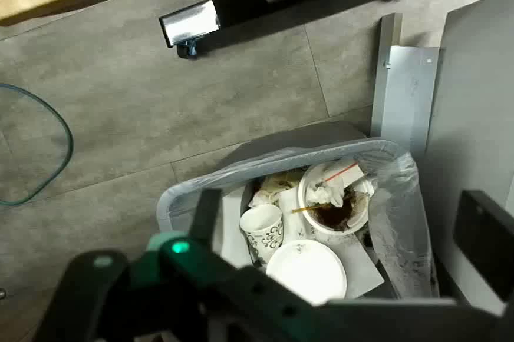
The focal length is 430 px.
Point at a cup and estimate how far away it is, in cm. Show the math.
Pixel: (263, 239)
Edge pixels: (255, 206), (274, 252)
Span in the image = sqrt((274 - 255)^2 + (252 - 206)^2) = 50 px
True span ≈ 10.3 cm
Depth = focal length * true span / span in the image = 430 * 10.3 / 50 = 88.6 cm
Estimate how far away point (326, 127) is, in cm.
102.4
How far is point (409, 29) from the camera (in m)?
1.06
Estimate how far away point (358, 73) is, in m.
1.11
